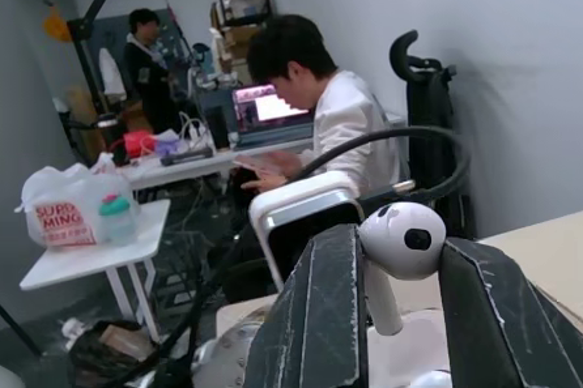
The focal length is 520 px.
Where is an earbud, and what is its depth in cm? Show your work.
Pixel: (404, 234)
Edge pixels: (402, 203), (402, 280)
Size in pixels = 280 - 203 = 77 px
Actual size: about 1.5 cm
Depth = focal length * actual size / size in pixels = 520 * 1.5 / 77 = 10.1 cm
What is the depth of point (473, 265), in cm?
8.1
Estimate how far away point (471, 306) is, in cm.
7.7
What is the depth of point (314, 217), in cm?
20.8
